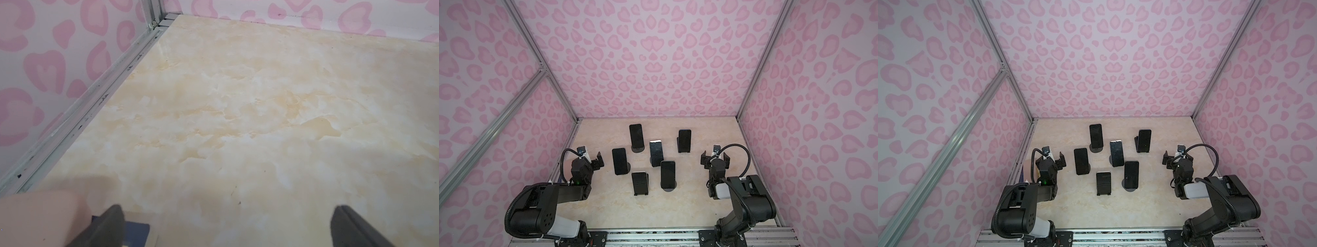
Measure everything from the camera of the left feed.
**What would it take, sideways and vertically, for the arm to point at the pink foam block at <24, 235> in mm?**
128 millimetres to the left, 50 millimetres down.

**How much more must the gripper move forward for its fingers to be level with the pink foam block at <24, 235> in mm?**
26 millimetres.

